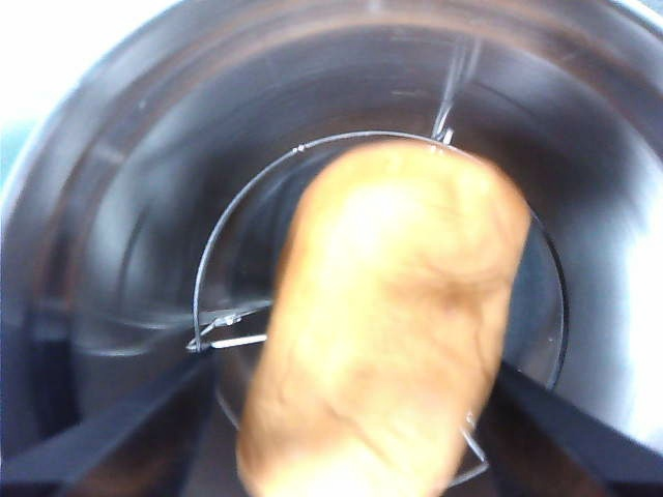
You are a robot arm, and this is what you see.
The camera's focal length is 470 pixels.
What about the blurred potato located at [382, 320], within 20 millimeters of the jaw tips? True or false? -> False.
